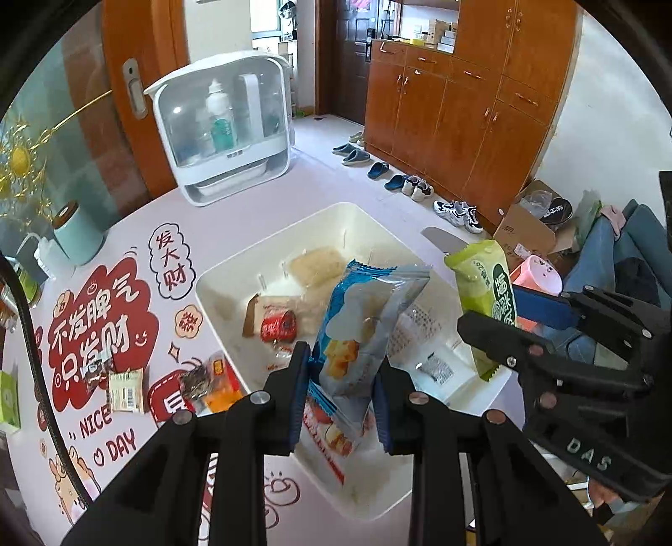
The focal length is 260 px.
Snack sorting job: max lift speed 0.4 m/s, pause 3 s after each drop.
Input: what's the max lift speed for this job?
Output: 0.4 m/s
Input: Calculate the distance from the white lidded cabinet at x=223, y=126 to the white bin at x=235, y=273. Use cm. Say it as you would aloud.
Output: thirty-two centimetres
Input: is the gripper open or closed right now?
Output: It's partly open, with a gap between the two black jaws.
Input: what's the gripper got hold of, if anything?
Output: It's holding a blue and clear snack bag between its jaws.
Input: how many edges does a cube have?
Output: 12 edges
Input: Next: depth of the white lidded cabinet at x=223, y=126 minus depth of the surface at x=436, y=428. Use cm. Say it as you would aloud.
Output: thirty-four centimetres
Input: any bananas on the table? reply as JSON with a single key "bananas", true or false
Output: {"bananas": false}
Input: How far is the white bin at x=235, y=273 from where the picture was taken in cm? Say it as you would aloud.
Output: thirty-one centimetres
